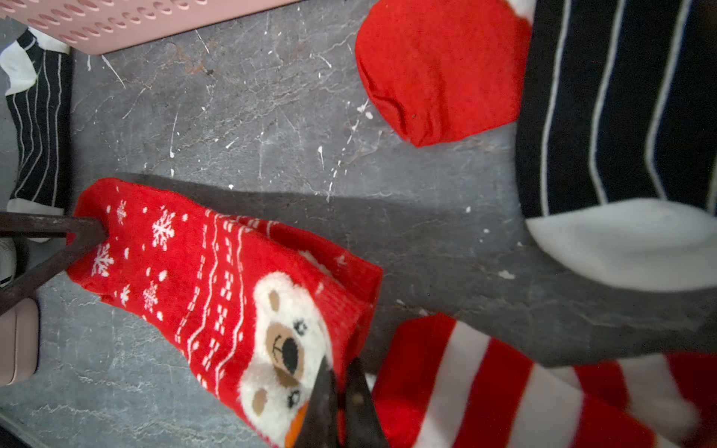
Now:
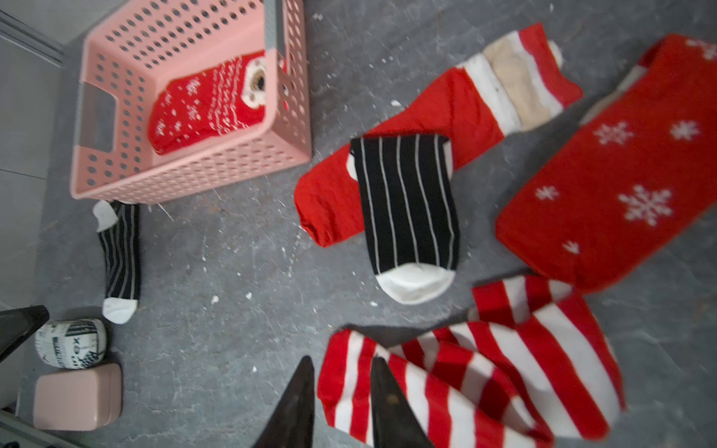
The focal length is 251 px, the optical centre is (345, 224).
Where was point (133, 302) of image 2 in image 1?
[56, 212]
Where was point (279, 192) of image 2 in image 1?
[322, 41]
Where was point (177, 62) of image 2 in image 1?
out of view
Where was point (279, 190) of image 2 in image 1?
[324, 37]
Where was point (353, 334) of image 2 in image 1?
[462, 325]
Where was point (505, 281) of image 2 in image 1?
out of view
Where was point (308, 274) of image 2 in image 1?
[367, 200]
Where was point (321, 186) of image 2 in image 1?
[426, 24]
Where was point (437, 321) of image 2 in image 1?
[667, 333]
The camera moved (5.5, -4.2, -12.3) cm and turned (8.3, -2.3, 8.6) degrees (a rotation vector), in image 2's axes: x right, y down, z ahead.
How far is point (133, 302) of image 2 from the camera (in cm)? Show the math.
In image 1: (56, 212)
Lens distortion: small
Without the rotation = (56, 212) rotated by (-8.3, 2.3, -8.6) degrees = (78, 290)
Disparity in x = 78 - 133 = -55 px
Pixels from centre = 78 - 345 = -267 px
Depth = (focal length * move right - pixels from centre * move ahead) / disparity = (251 * 5.5 - (-267) * (-12.3)) / (-55) = (1380.5 - 3284.1) / (-55) = -1903.6 / (-55) = 34.6 cm
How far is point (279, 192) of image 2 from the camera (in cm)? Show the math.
In image 1: (322, 41)
Lens distortion: small, but non-square pixels can throw off triangulation
Estimated depth ~ 28.3 cm
